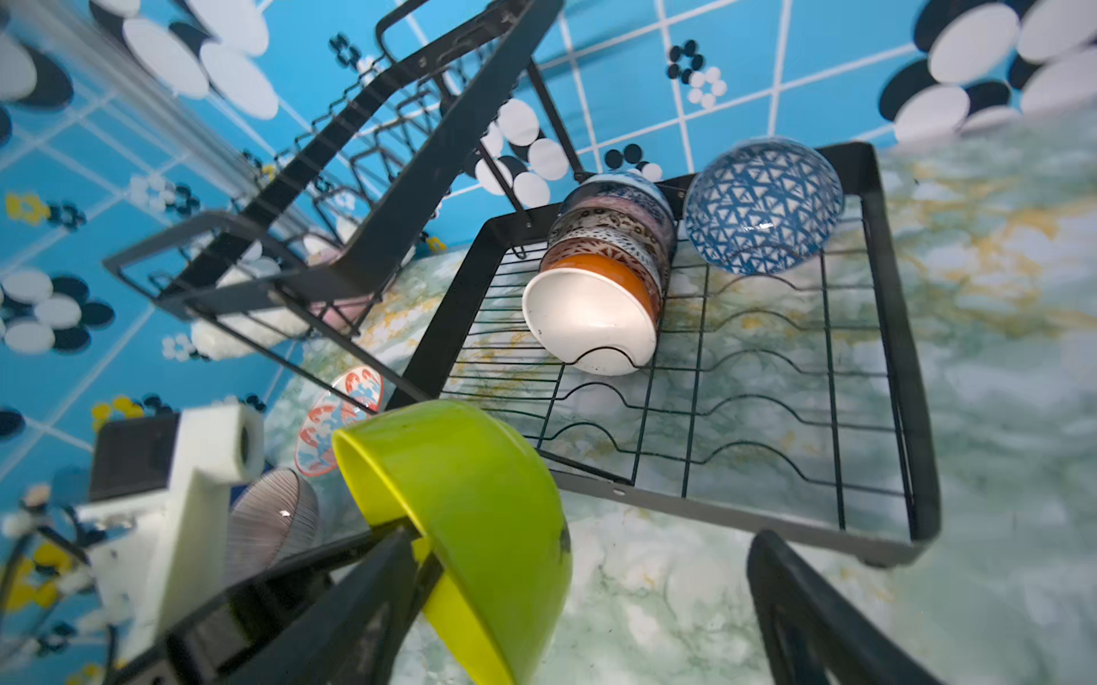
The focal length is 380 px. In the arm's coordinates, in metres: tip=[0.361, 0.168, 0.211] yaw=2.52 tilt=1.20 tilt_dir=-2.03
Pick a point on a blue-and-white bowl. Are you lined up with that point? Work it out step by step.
Blue-and-white bowl: at (763, 201)
Going straight down, the gripper lands at: (695, 634)
Error right in the image ≈ 0.123 m
Error up in the image ≈ 0.275 m
Image right, in the arm's axes = (cos(yaw), sin(yaw)) = (cos(2.52), sin(2.52)) = (-0.813, 0.582)
Image up, in the arm's axes = (-sin(yaw), cos(yaw)) = (-0.582, -0.813)
Move = error right * image right + error up * image up = 0.123 * (-0.813, 0.582) + 0.275 * (-0.582, -0.813) = (-0.260, -0.152) m
Goal = tip + move = (0.361, 0.168) + (-0.260, -0.152) = (0.101, 0.016) m
Length of the move = sqrt((-0.260)^2 + (-0.152)^2) = 0.301 m
Lined up (within 0.02 m)? 0.301 >= 0.02, so no
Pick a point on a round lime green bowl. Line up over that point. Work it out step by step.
Round lime green bowl: at (436, 464)
Going straight down, the gripper lands at: (695, 634)
Error right in the image ≈ -0.048 m
Error up in the image ≈ 0.028 m
Image right, in the arm's axes = (cos(yaw), sin(yaw)) = (cos(2.52), sin(2.52)) = (-0.813, 0.582)
Image up, in the arm's axes = (-sin(yaw), cos(yaw)) = (-0.582, -0.813)
Move = error right * image right + error up * image up = -0.048 * (-0.813, 0.582) + 0.028 * (-0.582, -0.813) = (0.023, -0.051) m
Goal = tip + move = (0.361, 0.168) + (0.023, -0.051) = (0.384, 0.117) m
Length of the move = sqrt(0.023^2 + (-0.051)^2) = 0.056 m
Already lined up (within 0.02 m)? 0.056 >= 0.02, so no
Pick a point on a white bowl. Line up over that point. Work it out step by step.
White bowl: at (580, 312)
Going straight down, the gripper lands at: (695, 634)
Error right in the image ≈ -0.052 m
Error up in the image ≈ 0.229 m
Image right, in the arm's axes = (cos(yaw), sin(yaw)) = (cos(2.52), sin(2.52)) = (-0.813, 0.582)
Image up, in the arm's axes = (-sin(yaw), cos(yaw)) = (-0.582, -0.813)
Move = error right * image right + error up * image up = -0.052 * (-0.813, 0.582) + 0.229 * (-0.582, -0.813) = (-0.091, -0.216) m
Goal = tip + move = (0.361, 0.168) + (-0.091, -0.216) = (0.270, -0.048) m
Length of the move = sqrt((-0.091)^2 + (-0.216)^2) = 0.234 m
Already lined up (within 0.02 m)? 0.234 >= 0.02, so no
